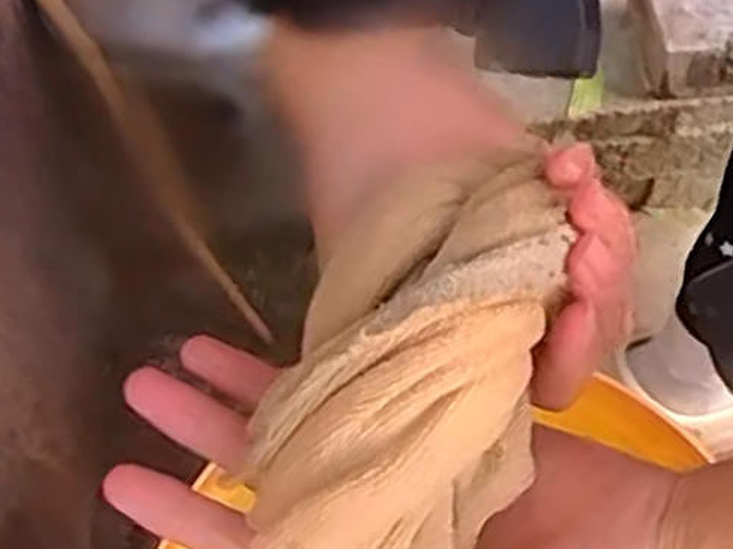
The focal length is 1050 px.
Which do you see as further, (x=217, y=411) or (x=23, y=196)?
(x=23, y=196)

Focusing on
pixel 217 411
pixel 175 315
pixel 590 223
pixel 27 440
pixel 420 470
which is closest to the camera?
pixel 420 470

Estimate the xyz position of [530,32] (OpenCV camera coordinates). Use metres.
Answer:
(0.046, -0.068, 0.293)

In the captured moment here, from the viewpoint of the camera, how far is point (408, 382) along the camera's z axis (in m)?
0.236

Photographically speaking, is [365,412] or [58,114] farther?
[58,114]

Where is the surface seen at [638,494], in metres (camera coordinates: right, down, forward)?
(0.068, 0.055, 0.263)

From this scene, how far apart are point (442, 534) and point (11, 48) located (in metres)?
0.571

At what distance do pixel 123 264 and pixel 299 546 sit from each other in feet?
2.261

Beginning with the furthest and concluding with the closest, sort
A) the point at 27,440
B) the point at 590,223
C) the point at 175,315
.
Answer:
the point at 175,315
the point at 27,440
the point at 590,223

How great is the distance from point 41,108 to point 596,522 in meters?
0.605

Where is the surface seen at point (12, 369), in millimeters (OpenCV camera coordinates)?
(-221, 59, 659)

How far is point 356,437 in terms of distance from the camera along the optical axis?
239 mm

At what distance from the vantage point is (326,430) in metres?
0.241

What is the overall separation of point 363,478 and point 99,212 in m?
0.677

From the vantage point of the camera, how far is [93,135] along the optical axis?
0.831 m

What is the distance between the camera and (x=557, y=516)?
0.872ft

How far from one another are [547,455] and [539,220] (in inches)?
2.54

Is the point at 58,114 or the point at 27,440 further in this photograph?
the point at 58,114

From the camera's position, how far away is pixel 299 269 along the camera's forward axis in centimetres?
93.7

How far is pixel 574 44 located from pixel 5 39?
20.27 inches

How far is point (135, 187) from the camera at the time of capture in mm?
890

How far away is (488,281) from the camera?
0.791 feet

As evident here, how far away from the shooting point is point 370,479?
0.233 metres
